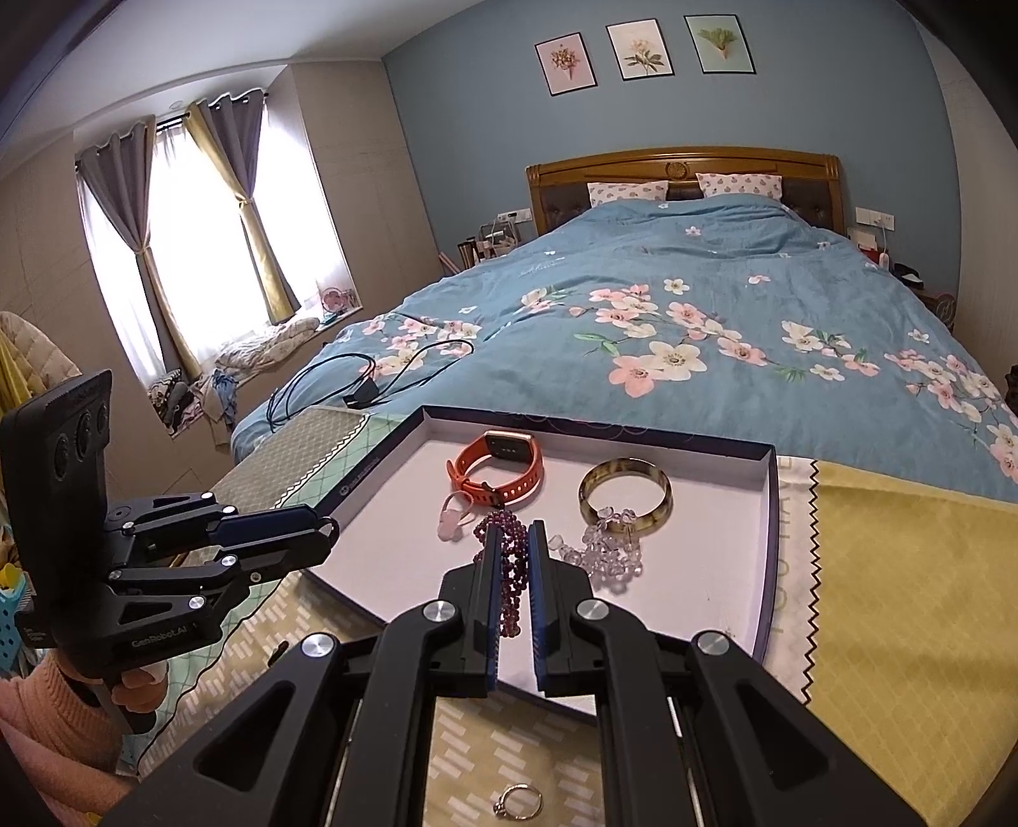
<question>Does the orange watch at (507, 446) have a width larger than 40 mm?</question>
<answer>Yep.</answer>
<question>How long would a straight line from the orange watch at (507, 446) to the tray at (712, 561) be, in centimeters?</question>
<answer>Around 17.0 cm.</answer>
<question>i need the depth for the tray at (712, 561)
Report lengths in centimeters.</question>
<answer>Around 19.5 cm.</answer>
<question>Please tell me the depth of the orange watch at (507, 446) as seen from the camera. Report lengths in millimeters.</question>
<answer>Around 298 mm.</answer>
